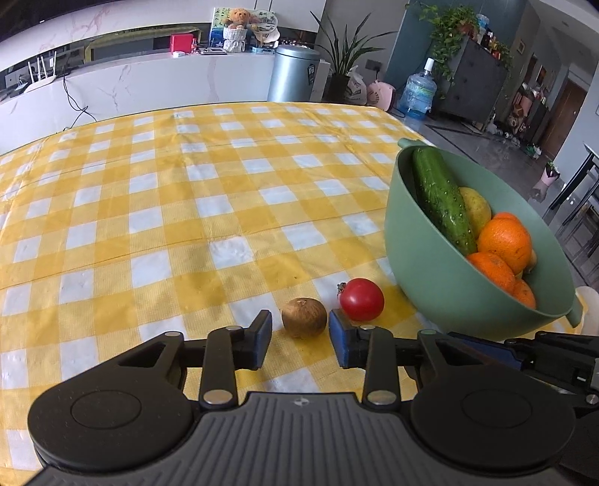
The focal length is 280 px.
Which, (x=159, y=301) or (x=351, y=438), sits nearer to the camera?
(x=351, y=438)

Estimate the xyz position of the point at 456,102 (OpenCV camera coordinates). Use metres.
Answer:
(1.606, -1.523, 2.250)

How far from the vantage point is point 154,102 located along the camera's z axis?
1.243 metres

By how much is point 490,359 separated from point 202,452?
85 mm

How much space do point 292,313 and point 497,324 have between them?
0.130 metres

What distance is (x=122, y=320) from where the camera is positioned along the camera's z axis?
151mm

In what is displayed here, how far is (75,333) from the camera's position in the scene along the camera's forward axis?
133 millimetres

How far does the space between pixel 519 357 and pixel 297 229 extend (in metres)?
0.196

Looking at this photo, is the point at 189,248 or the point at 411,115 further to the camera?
the point at 411,115

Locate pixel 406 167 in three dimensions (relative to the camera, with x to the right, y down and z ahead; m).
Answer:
(0.089, -0.070, 0.216)

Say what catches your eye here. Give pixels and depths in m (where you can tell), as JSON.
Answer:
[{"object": "yellow checked tablecloth", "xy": [187, 209], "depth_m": 0.230}, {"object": "small brown round fruit", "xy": [303, 317], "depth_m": 0.161}, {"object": "green bowl", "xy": [423, 269], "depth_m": 0.166}, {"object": "red tomato", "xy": [361, 299], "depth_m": 0.180}, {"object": "water bottle", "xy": [420, 93]}, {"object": "metal bin", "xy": [294, 73], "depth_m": 1.287}]

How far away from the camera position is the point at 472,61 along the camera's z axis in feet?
6.160

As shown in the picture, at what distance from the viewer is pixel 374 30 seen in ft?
5.515

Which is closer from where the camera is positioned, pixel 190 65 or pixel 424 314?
pixel 424 314

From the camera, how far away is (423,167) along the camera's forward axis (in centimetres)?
21.3

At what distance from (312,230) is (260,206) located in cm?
5.3

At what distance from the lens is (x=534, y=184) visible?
7.001 ft

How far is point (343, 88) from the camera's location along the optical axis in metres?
1.781
